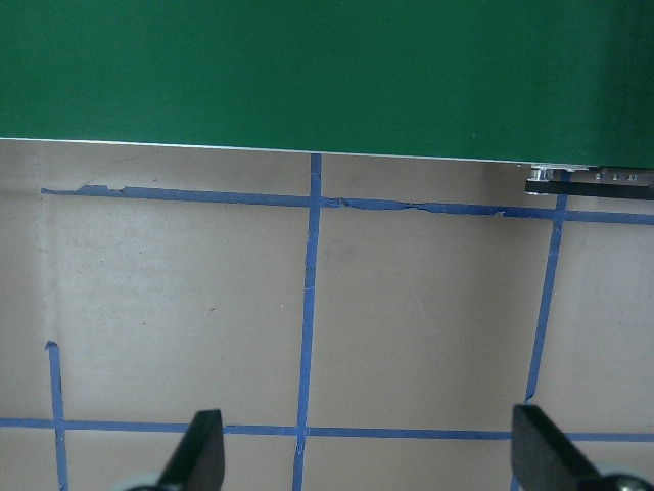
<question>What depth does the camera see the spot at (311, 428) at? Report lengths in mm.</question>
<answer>505 mm</answer>
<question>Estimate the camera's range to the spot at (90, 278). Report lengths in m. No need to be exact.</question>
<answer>0.46 m</answer>
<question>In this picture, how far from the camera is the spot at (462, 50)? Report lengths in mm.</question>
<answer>357 mm</answer>
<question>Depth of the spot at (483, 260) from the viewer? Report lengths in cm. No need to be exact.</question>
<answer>47 cm</answer>
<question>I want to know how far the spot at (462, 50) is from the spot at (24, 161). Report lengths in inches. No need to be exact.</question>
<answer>15 in</answer>
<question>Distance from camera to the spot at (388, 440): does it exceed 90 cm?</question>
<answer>no</answer>
